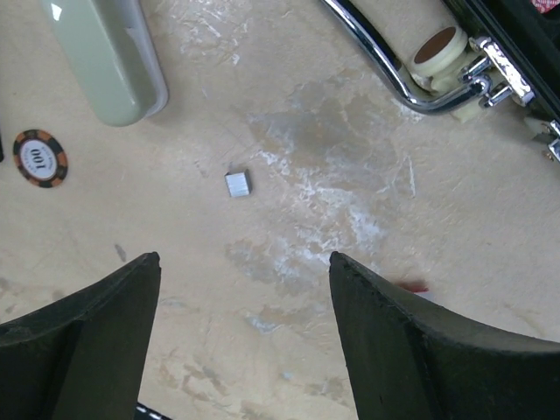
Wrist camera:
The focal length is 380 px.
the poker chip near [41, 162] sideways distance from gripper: left by 13.4 cm
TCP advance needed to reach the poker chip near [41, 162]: 11.6 cm
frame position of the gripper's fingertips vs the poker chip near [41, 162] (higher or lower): lower
